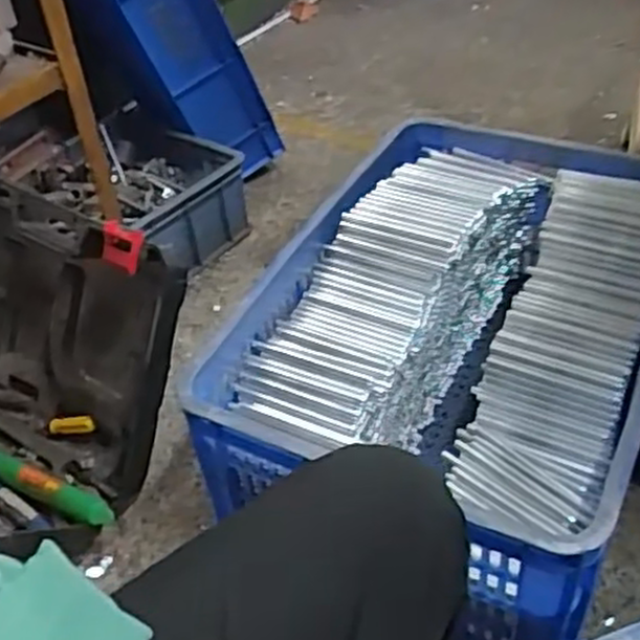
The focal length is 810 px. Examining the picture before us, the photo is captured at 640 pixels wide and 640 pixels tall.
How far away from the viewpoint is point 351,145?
4.874ft

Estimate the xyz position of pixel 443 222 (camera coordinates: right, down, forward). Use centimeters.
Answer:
(15.0, -11.8, 97.6)

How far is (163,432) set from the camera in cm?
106.8

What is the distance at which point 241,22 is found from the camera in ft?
6.168

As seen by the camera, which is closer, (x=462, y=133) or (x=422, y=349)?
(x=422, y=349)

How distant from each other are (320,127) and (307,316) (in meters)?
0.741

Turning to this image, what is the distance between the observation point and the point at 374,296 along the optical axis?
94.2 cm

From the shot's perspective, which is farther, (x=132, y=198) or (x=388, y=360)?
(x=132, y=198)

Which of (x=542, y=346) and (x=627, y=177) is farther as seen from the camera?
(x=627, y=177)

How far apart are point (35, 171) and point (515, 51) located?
1032 mm

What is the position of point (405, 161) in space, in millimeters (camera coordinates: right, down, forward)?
(117, -216, 1094)

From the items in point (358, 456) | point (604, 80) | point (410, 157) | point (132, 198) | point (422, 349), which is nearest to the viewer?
point (358, 456)

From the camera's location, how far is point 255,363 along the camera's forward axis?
87.8cm

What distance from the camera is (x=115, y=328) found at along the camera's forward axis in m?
0.968

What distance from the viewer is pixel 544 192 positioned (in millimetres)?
1107

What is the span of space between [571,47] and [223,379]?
1.310m

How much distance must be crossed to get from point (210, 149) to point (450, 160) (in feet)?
1.318

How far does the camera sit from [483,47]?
1.729 metres

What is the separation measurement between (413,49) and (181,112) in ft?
2.097

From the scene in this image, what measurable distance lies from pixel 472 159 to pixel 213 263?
0.434 metres

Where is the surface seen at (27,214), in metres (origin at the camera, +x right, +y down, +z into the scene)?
(-0.351, -0.127, 0.972)

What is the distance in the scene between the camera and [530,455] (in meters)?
0.861

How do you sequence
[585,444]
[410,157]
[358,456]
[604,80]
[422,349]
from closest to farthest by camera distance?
[358,456] → [585,444] → [422,349] → [410,157] → [604,80]
